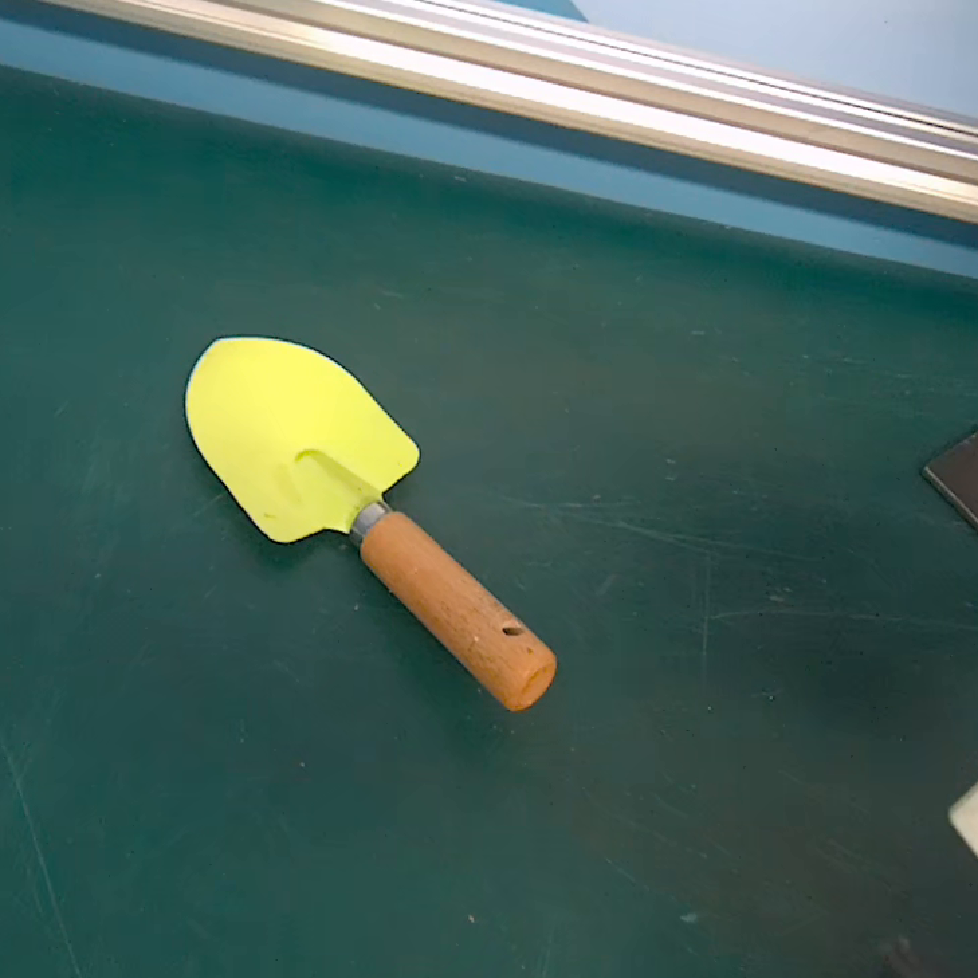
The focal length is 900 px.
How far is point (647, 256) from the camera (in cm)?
44.7
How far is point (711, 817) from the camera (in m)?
0.30
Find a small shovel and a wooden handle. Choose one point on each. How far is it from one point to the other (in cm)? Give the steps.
Small shovel: pixel (301, 444), depth ≈ 35.0 cm
Wooden handle: pixel (427, 578), depth ≈ 30.6 cm
Offset in the image plane ≈ 6.5 cm
Depth offset = 35.0 - 30.6 = 4.4 cm
Distance = sqrt(offset in the image plane^2 + depth offset^2) = sqrt(6.5^2 + 4.4^2) = 7.8 cm
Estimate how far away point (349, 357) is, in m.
0.39
